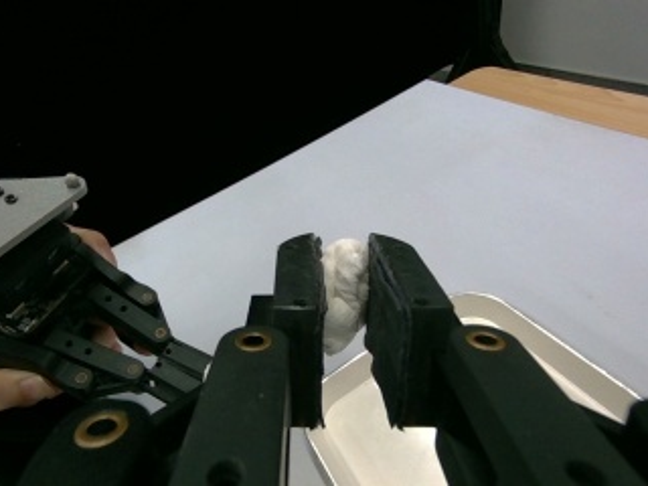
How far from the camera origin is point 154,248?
1.616 ft

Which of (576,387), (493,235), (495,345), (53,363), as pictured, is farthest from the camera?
(493,235)

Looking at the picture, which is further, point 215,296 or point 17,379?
point 215,296

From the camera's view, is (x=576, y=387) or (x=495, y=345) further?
(x=576, y=387)

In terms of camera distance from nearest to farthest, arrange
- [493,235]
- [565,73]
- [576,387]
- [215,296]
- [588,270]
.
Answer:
[576,387] → [588,270] → [493,235] → [215,296] → [565,73]

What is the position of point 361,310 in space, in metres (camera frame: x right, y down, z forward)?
(0.009, 0.016, 0.104)

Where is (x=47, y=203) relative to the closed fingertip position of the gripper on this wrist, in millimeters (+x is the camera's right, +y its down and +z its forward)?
(-123, -26, 71)

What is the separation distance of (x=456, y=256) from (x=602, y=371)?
0.14 m

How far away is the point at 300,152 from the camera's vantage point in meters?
0.57

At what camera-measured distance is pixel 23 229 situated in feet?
0.58

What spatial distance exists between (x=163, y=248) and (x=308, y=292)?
0.44 meters

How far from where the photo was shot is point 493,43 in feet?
4.67

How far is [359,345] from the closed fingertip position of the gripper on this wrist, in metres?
0.21

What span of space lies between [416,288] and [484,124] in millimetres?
452

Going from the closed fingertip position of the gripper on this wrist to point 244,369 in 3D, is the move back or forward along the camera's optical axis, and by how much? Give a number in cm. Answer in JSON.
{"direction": "back", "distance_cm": 4.8}

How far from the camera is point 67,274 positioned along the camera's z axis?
21.3 cm

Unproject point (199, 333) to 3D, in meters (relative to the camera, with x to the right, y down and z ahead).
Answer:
(-0.106, 0.076, 0.368)

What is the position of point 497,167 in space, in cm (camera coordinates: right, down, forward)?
(16.3, -7.2, 42.2)

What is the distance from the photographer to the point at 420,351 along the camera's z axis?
7.8cm

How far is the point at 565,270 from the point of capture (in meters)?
0.31

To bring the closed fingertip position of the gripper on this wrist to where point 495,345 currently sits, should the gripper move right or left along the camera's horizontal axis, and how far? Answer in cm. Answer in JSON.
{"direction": "right", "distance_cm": 2.4}

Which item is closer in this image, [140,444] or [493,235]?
[140,444]

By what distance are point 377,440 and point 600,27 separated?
1.59 metres

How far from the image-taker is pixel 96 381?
0.20m

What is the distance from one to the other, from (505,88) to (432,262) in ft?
1.10

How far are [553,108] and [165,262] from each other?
1.513ft

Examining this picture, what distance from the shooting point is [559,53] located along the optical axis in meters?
1.51
